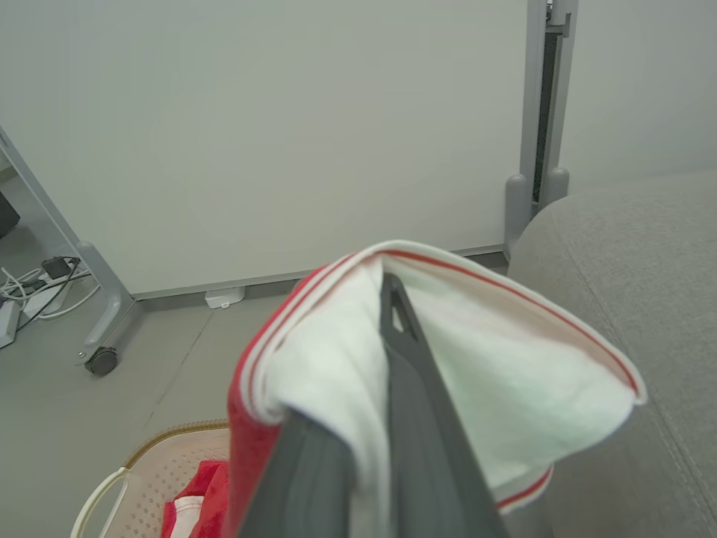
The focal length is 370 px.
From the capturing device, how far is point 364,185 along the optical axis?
72.8 cm

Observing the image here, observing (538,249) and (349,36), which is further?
(349,36)

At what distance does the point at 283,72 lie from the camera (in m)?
0.61

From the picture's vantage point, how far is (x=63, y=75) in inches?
24.86

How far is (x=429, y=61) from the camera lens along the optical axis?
1.924 feet

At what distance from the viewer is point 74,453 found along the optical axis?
69.3 centimetres

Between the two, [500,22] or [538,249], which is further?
[500,22]

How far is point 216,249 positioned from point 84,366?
17.10 inches

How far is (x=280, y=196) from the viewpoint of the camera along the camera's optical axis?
2.472 feet

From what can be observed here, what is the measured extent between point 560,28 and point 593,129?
7.56 inches

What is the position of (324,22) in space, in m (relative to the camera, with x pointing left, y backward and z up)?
(0.053, -0.562, 0.386)

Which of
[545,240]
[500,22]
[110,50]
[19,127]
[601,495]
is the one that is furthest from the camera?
[19,127]

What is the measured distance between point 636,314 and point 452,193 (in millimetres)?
503

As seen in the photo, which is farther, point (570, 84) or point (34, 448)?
point (34, 448)

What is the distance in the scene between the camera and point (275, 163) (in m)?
0.71

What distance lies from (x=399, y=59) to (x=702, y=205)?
0.47 meters

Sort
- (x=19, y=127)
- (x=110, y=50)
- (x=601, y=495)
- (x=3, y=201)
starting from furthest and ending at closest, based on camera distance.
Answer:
(x=3, y=201), (x=19, y=127), (x=110, y=50), (x=601, y=495)

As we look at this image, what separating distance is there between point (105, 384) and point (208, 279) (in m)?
0.32

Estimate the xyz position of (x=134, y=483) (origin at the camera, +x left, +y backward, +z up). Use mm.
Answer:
(289, -472, -275)

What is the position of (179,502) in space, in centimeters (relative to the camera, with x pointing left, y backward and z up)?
(25.2, -51.6, -32.9)

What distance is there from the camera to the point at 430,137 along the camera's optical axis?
26.08 inches

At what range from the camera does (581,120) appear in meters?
0.63

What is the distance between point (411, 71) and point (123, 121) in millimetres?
528
